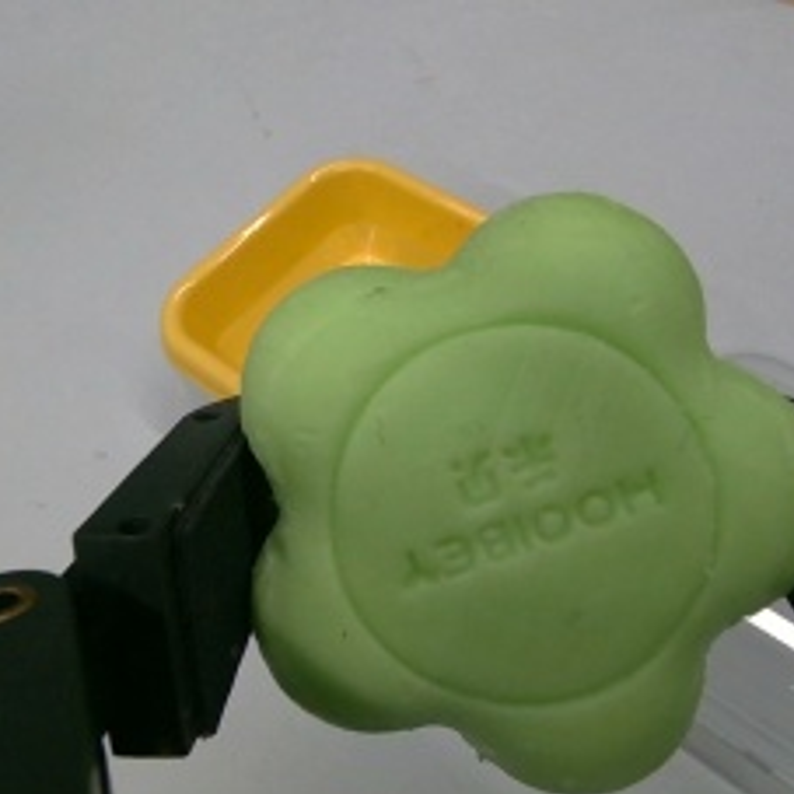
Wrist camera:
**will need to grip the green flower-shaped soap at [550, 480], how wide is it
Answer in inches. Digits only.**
2.1

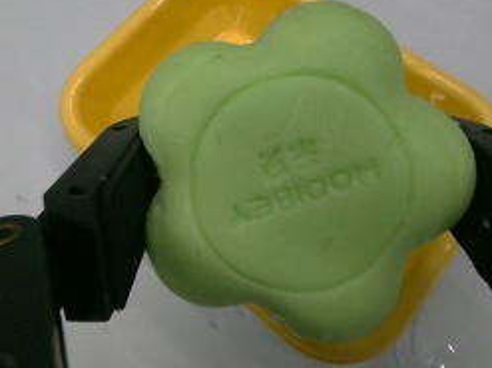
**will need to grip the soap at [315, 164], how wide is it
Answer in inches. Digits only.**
2.2

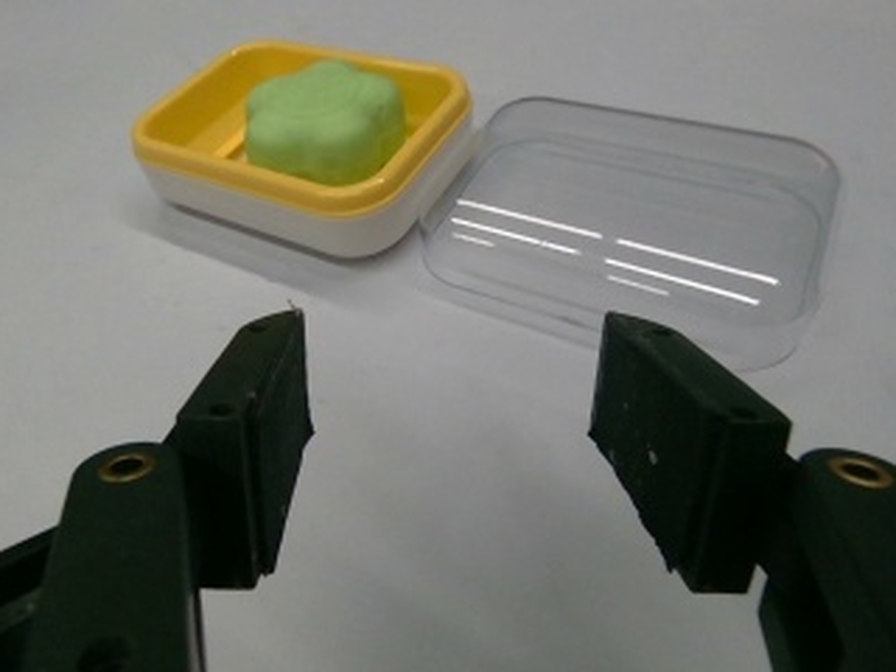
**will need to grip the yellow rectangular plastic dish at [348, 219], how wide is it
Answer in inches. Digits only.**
5.4

